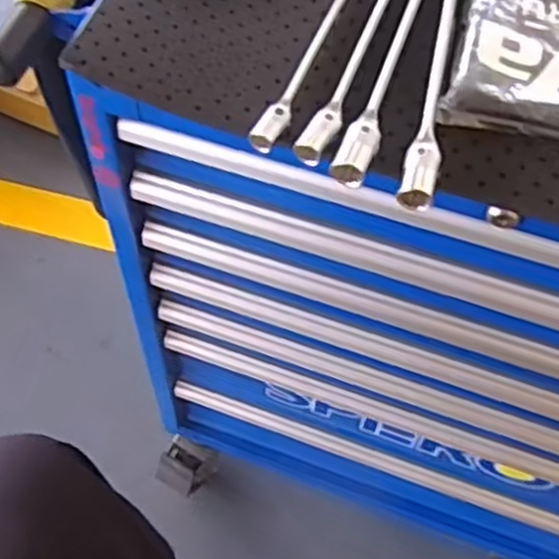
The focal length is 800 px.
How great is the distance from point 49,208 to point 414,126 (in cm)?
117.5

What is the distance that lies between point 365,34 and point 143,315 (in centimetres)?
44.0

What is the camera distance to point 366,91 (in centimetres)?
56.2

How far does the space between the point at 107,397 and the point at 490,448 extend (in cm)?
77.5

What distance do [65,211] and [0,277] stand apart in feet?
0.614

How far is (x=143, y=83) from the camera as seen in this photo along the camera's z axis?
0.571 meters

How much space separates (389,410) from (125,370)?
653mm

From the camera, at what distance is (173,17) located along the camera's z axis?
611 mm

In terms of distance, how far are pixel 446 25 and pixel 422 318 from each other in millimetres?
337

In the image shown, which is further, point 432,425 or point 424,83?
point 432,425

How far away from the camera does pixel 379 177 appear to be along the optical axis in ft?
1.740

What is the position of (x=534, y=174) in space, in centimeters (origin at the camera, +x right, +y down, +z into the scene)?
(16.9, -7.0, 54.5)

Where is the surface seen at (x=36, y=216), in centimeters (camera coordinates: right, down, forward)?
(-49.9, -12.9, 159.7)

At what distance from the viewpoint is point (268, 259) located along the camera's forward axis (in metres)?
0.817

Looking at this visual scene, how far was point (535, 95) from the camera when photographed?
0.557 m

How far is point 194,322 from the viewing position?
0.938m

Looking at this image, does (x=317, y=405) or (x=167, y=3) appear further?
(x=317, y=405)

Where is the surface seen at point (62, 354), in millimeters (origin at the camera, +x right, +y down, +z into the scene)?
(-416, 144, 1490)

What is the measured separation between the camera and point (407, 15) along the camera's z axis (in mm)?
603

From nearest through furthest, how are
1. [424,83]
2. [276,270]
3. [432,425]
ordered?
[424,83], [276,270], [432,425]

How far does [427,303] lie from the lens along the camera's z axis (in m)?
0.823

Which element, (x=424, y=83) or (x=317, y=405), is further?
(x=317, y=405)

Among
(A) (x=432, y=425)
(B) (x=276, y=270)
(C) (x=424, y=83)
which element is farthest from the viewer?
(A) (x=432, y=425)
